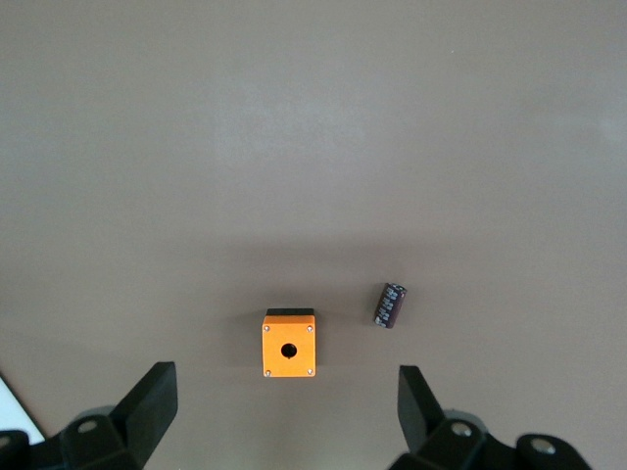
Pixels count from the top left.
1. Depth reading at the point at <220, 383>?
59 cm
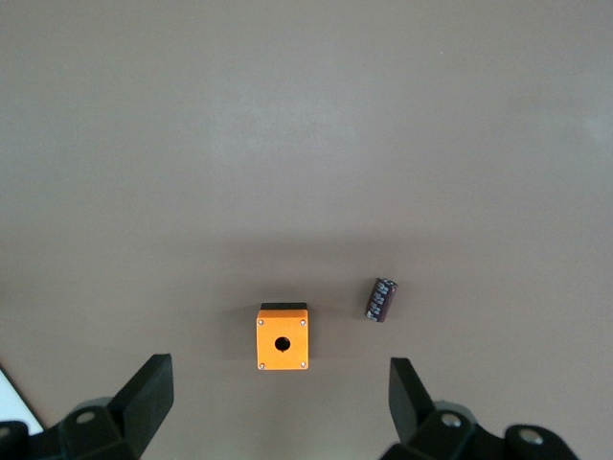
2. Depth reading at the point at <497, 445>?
10 cm
